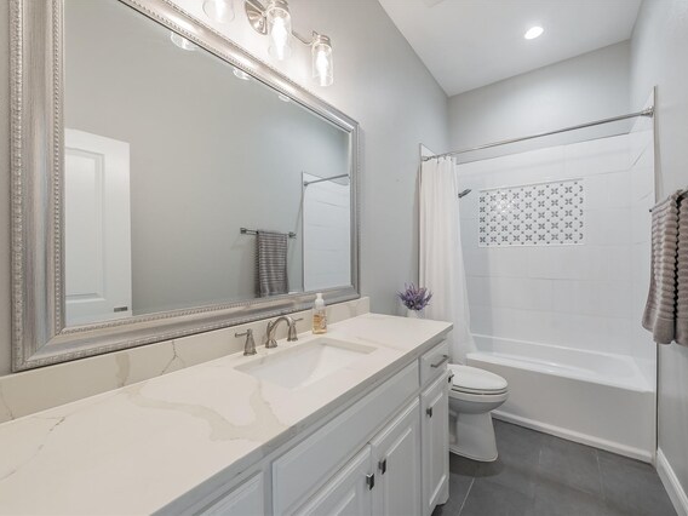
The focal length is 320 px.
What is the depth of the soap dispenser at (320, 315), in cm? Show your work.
Edge pixels: (319, 292), (319, 334)
Actual size ≈ 18.4 cm
Size in the image = 334 - 292 = 42 px
Distance = focal length × actual size / size in the image = 320 × 18.4 / 42 = 140.2 cm
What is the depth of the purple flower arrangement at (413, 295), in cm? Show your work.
Edge pixels: (398, 296), (432, 296)
Actual size ≈ 22.7 cm
Size in the image = 432 - 398 = 34 px
Distance = focal length × actual size / size in the image = 320 × 22.7 / 34 = 213.6 cm
